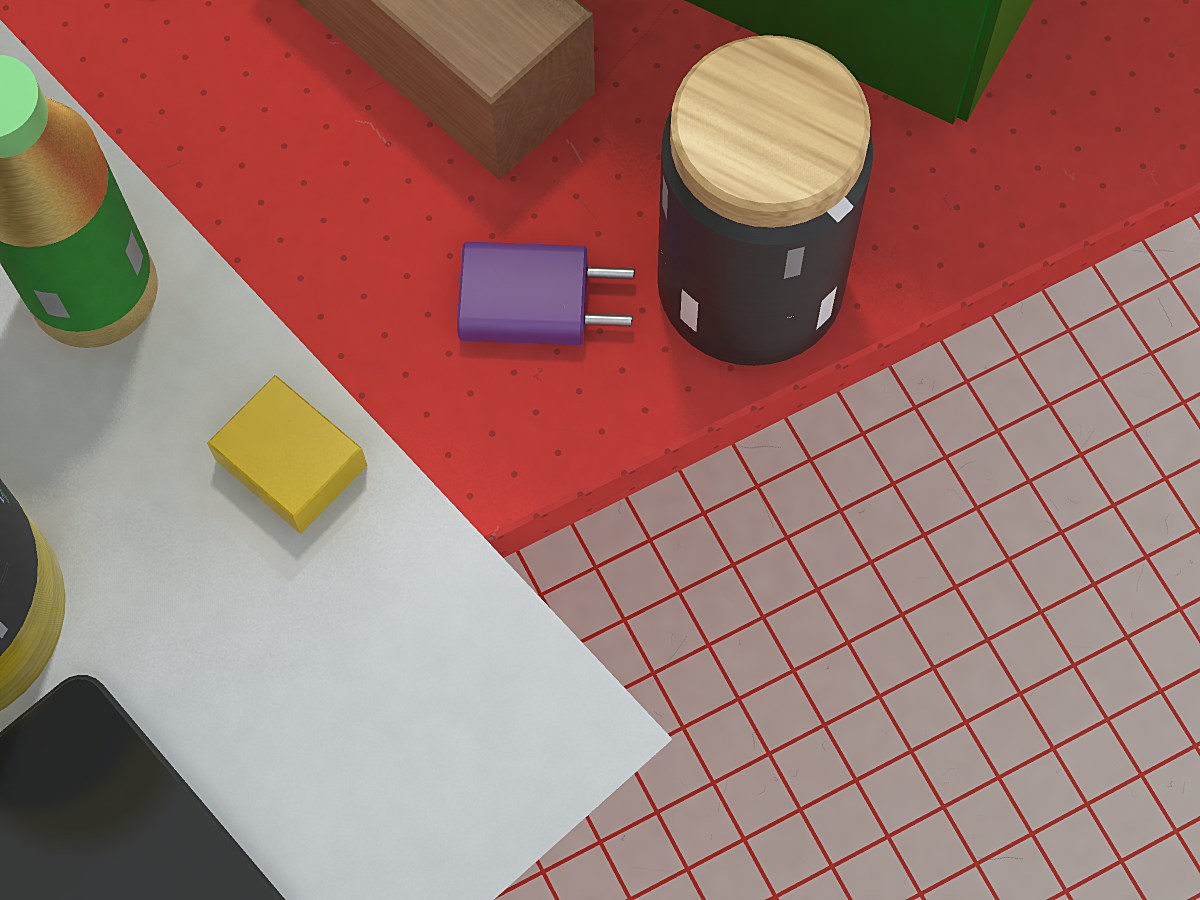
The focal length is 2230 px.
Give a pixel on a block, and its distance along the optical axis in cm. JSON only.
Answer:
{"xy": [287, 454], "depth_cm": 78.9}

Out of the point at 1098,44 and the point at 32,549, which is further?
the point at 1098,44

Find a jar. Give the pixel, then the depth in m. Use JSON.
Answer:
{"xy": [761, 198], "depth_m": 0.703}

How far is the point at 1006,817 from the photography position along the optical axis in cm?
145.5

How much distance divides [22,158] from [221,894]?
25.1 cm

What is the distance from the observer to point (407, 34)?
80.5 centimetres

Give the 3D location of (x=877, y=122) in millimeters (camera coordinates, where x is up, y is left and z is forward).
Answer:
(125, -106, 855)

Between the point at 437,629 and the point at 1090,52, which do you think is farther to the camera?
the point at 1090,52

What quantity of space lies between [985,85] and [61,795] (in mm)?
430

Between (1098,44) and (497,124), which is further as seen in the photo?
(1098,44)

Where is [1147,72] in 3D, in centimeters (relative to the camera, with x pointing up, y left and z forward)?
(14.6, -21.1, 86.1)

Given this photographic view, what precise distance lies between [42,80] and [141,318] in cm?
11.2

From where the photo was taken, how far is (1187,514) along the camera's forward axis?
1527 millimetres

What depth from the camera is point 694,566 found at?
1518mm

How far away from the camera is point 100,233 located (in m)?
0.760

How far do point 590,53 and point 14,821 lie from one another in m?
0.343

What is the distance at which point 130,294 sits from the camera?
31.74 inches

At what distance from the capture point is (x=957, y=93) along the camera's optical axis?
833 millimetres

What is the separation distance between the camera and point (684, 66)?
864mm
